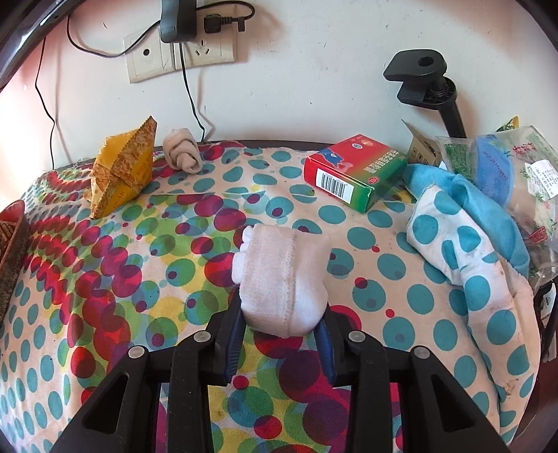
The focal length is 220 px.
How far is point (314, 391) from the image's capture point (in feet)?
0.314

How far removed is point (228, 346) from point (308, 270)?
45 mm

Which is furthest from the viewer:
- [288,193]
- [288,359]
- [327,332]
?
[288,193]

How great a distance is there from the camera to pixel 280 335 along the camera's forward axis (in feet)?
0.301

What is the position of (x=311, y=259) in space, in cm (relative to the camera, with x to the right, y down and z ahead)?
(1.4, 1.4, 9.6)

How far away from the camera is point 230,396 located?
9.3 centimetres

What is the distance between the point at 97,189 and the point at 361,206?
25.0 centimetres

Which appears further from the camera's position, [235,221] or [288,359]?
[235,221]

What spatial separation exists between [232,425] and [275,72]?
1.128ft

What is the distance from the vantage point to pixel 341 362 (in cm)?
6.5

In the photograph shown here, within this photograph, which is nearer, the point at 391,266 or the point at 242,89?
the point at 391,266

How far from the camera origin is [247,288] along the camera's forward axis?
0.301 ft

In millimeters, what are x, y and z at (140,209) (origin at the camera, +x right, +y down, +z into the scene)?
(-145, -19, 201)

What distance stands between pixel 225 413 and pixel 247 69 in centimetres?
34.1

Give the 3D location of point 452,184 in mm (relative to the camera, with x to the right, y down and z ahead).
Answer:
(169, -44, 167)

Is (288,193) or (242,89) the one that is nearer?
(288,193)

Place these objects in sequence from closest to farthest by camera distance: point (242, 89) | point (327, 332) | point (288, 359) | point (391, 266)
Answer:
point (327, 332) < point (288, 359) < point (391, 266) < point (242, 89)

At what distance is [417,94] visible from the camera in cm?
19.6

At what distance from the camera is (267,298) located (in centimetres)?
8.9

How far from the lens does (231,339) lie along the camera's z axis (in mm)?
76

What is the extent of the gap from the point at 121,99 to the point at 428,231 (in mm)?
443

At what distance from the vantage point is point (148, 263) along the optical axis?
155 mm

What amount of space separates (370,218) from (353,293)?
0.080 m
